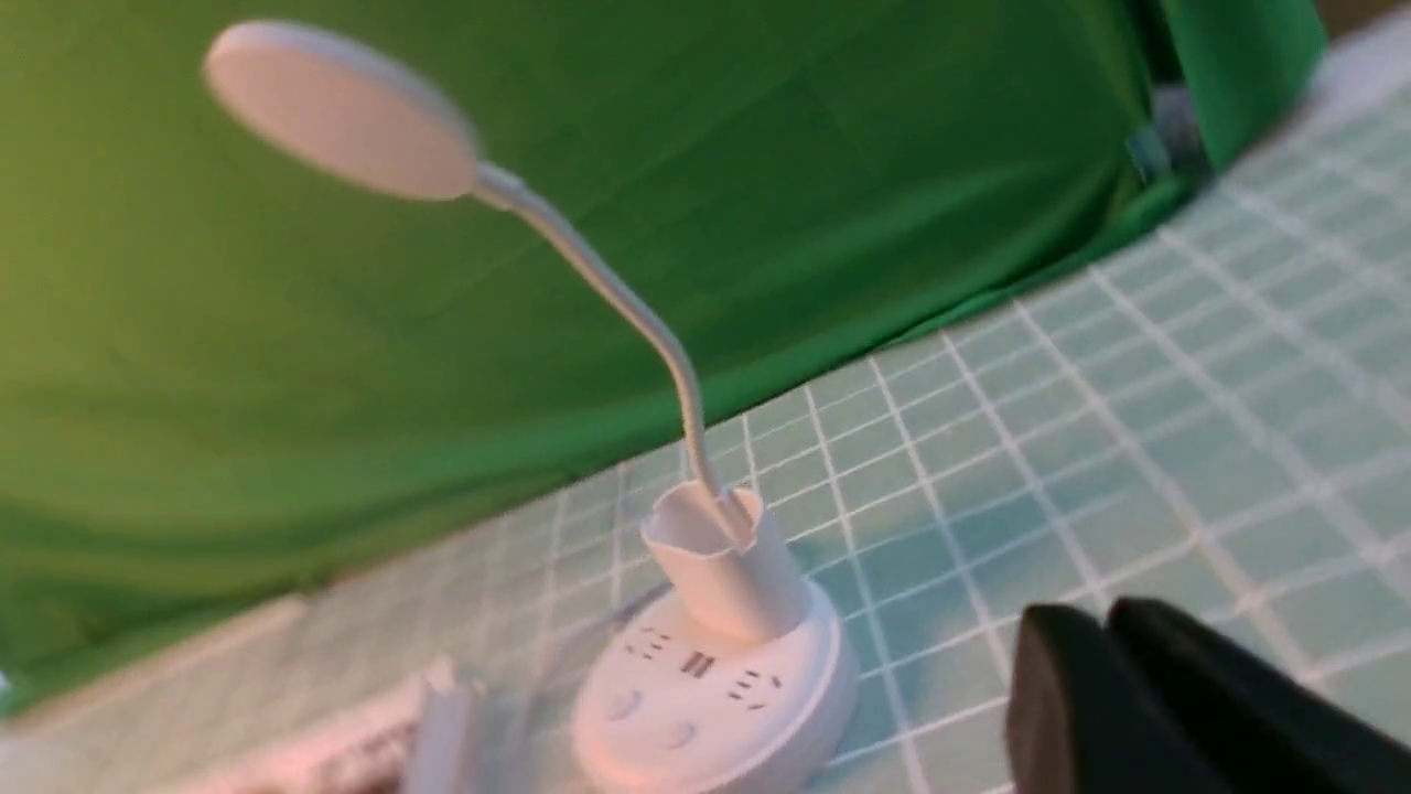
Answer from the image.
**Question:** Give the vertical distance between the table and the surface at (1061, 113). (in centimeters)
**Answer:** Its height is 8.8 cm.

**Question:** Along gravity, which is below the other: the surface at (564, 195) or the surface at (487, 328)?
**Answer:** It's the surface at (487, 328).

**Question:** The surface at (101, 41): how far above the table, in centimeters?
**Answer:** Its height is 37.7 cm.

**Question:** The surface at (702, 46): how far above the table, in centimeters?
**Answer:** Its height is 22.3 cm.

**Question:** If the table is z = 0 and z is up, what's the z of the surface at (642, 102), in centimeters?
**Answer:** It's 21.1 cm up.

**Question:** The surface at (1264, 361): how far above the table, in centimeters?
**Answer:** It's 0.0 cm up.

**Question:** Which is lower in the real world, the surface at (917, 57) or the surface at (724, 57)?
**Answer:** The surface at (917, 57) is lower.

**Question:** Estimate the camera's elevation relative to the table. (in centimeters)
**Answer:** The camera is at 33.8 cm.

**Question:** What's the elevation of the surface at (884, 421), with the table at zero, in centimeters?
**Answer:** Its height is 0.0 cm.

